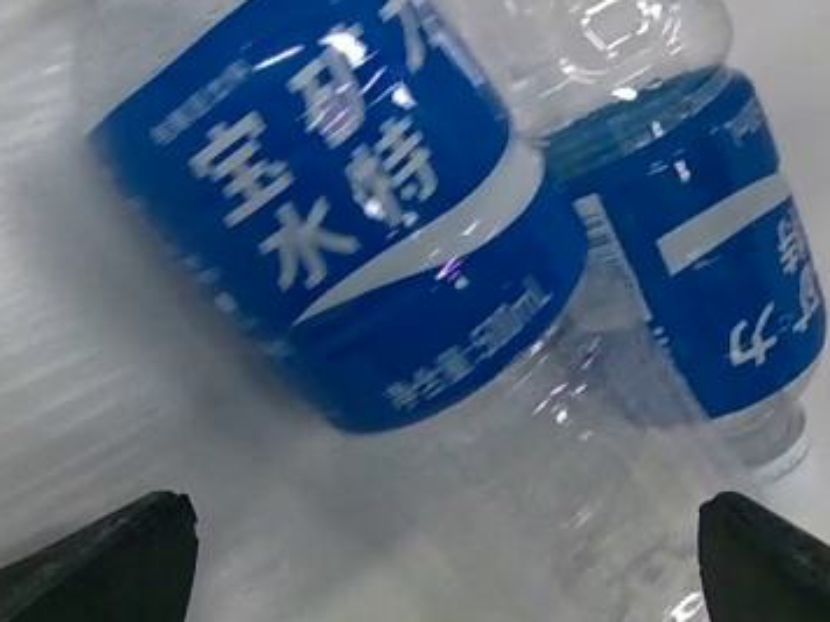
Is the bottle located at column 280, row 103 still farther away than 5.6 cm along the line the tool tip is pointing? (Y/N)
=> N
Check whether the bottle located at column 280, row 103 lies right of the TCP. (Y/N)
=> N
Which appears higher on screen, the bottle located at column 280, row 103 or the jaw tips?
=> the bottle located at column 280, row 103
